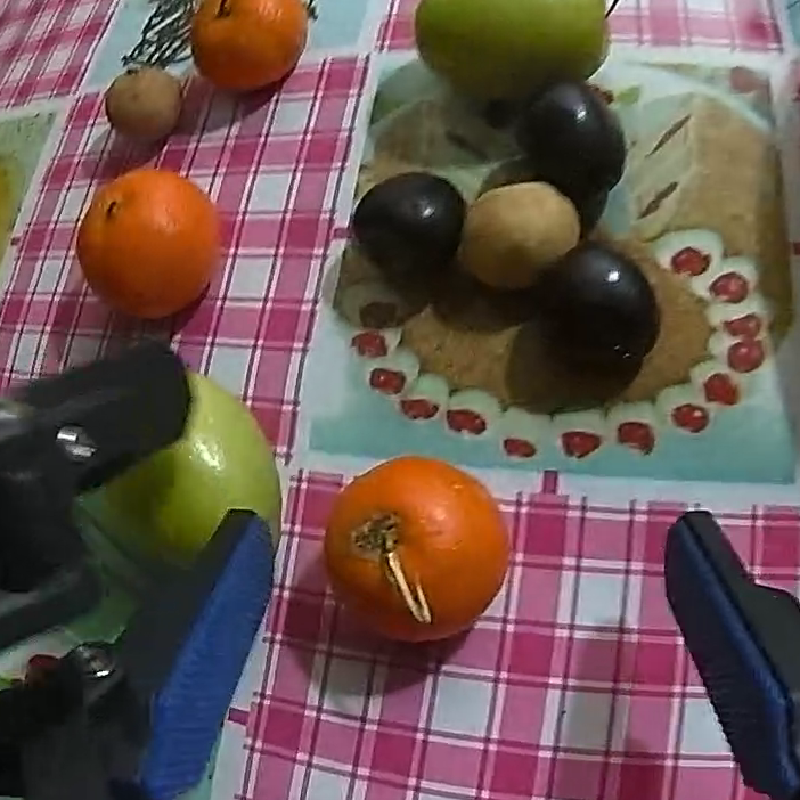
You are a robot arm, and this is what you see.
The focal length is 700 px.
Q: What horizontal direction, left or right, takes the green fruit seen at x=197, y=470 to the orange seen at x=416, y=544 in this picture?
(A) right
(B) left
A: (A) right
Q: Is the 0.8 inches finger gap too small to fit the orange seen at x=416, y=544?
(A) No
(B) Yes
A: (B) Yes
